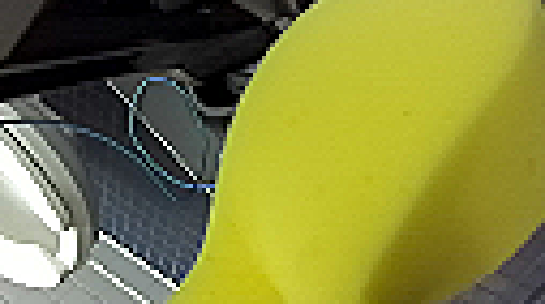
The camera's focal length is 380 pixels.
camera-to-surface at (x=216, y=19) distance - 33.3 cm
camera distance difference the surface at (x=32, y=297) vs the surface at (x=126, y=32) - 78.9 cm
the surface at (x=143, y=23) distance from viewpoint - 25.6 cm
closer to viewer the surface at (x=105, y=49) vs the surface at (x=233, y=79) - the surface at (x=105, y=49)
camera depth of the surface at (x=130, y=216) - 103.1 cm
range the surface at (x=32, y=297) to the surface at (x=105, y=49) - 110.1 cm
